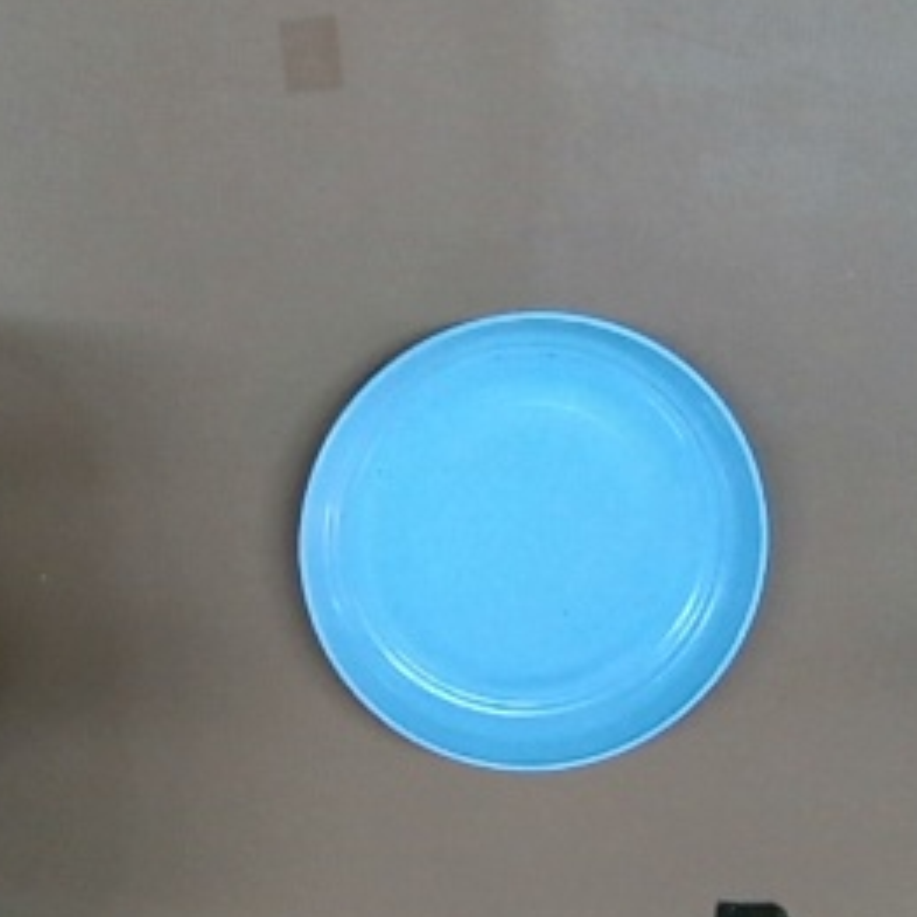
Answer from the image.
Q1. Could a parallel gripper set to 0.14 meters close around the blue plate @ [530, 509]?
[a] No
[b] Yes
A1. a

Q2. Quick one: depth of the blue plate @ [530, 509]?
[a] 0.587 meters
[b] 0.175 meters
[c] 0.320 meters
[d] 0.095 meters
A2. a

